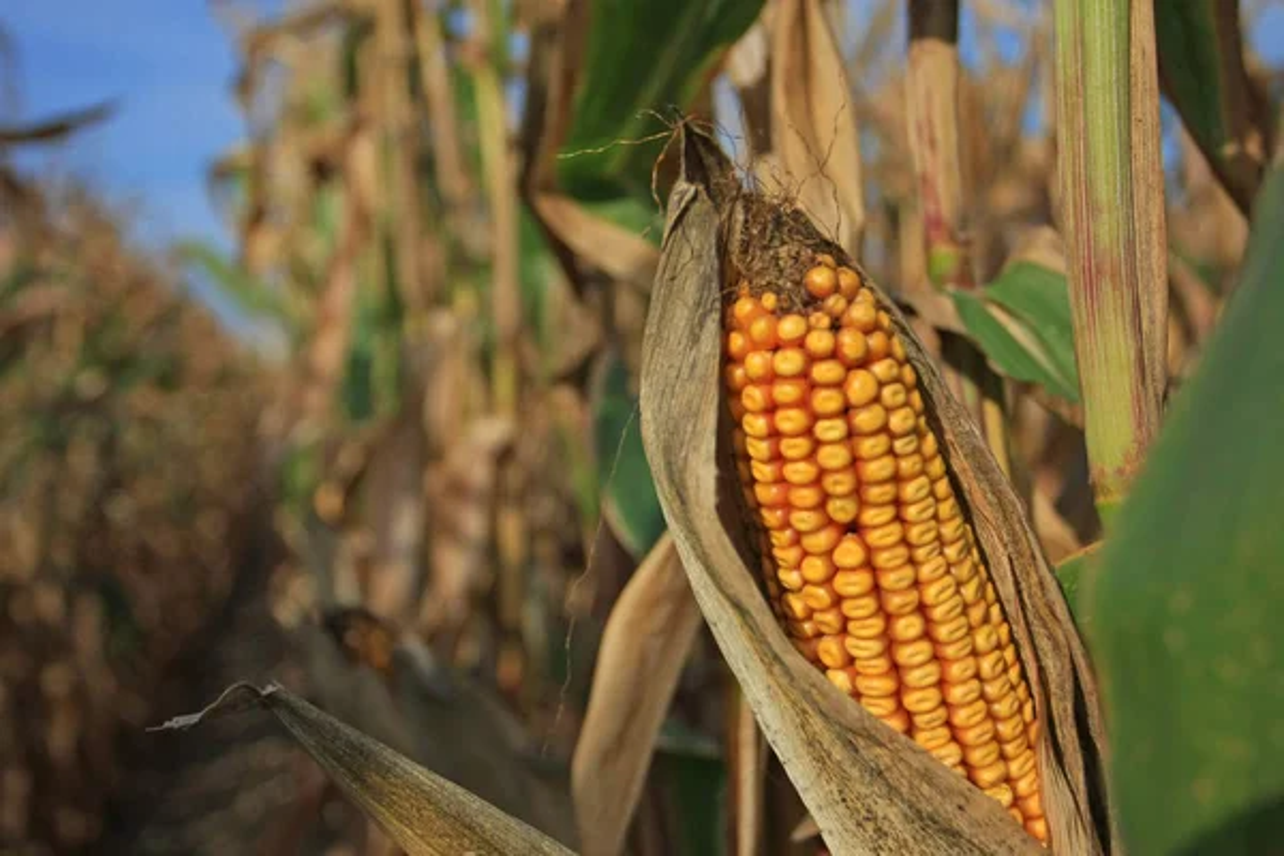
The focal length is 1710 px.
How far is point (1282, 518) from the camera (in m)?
0.297
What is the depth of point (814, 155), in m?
0.556
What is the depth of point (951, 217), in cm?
55.6
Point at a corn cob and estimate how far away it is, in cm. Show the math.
Position in the image: (874, 531)
Opposite edges: (758, 283), (1041, 839)
Size in the image = √((1041 - 758)² + (839 - 283)²) = 624 px
True size ≈ 15.5 cm
Distance from the camera = focal length · true size / size in the image = 1710 · 15.5 / 624 = 42.5 cm
